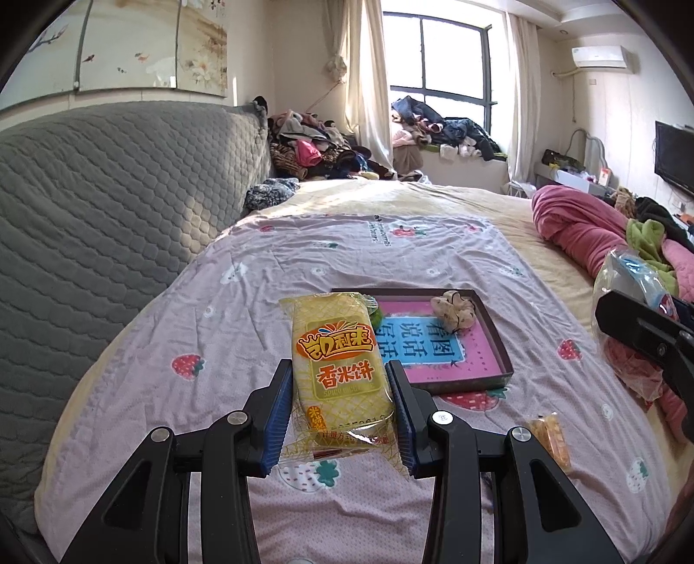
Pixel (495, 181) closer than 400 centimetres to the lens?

yes

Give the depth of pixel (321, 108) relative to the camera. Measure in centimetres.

213.0 centimetres or so.

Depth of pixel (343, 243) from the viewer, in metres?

That's 0.764 metres.

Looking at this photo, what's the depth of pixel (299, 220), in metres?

About 0.927 metres from the camera.

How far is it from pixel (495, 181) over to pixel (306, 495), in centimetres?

Just about 326.9 centimetres.

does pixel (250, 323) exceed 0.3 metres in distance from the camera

yes

